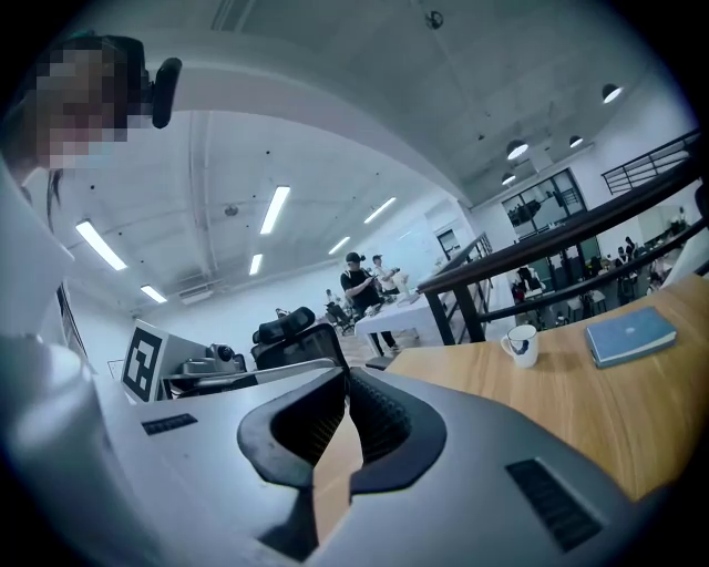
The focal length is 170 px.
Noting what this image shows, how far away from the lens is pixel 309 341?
1.021 m

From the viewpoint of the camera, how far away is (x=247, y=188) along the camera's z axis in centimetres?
261.7

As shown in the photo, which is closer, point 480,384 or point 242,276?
point 480,384

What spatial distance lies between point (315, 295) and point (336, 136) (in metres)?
4.500

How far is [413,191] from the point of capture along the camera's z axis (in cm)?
443.4

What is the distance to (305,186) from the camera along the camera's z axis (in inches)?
133.33

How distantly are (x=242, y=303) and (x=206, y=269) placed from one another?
4.830 feet

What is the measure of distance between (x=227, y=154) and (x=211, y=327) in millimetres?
4561

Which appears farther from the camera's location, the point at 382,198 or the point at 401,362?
the point at 382,198

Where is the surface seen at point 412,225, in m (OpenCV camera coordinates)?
(1.909, -1.841, 4.881)

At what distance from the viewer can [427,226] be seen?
15.106ft

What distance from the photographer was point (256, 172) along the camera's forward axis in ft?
7.817

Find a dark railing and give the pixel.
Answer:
(554, 249)

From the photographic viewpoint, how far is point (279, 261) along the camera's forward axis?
543.1 centimetres

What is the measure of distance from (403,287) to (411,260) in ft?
10.998

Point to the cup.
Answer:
[521,346]

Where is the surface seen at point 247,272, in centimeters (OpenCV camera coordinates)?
(-343.5, -38.1, 504.0)

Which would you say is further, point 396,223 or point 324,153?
point 396,223

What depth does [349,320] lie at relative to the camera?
4.900 meters
